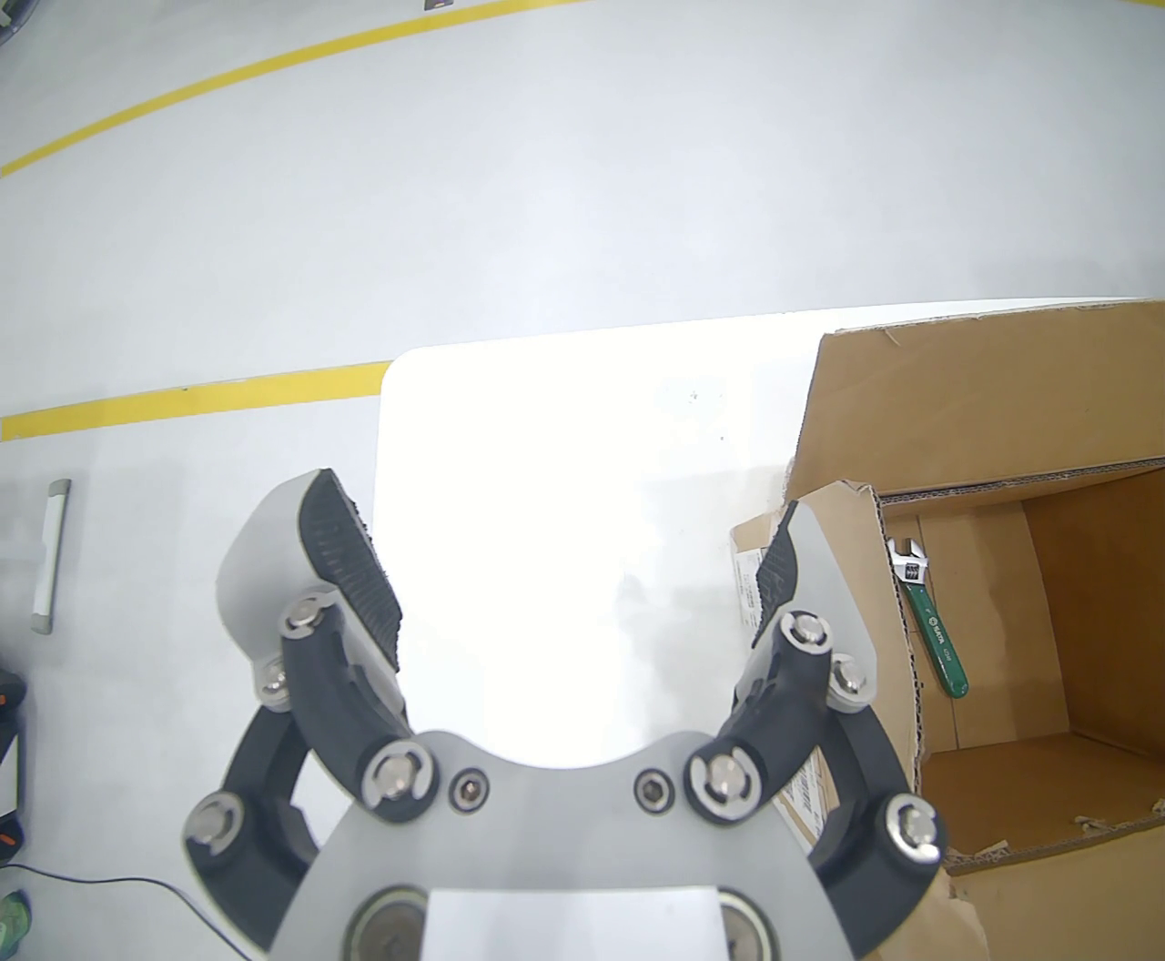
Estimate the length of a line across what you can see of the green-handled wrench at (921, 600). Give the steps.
True size ≈ 14.8 cm
Edge pixels: (902, 543), (954, 698)
Apparent size = √((954 − 902)² + (698 − 543)²) = 163 px
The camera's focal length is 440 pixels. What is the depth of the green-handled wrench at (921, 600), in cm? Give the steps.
Distance from the camera = focal length × true size / apparent size = 440 × 14.8 / 163 = 40.0 cm
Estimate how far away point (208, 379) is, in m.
1.335
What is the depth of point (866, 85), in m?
1.260
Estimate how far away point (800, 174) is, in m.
1.220
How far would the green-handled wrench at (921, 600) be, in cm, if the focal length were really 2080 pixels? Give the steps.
Distance from the camera = focal length × true size / apparent size = 2080 × 14.8 / 163 = 188.9 cm
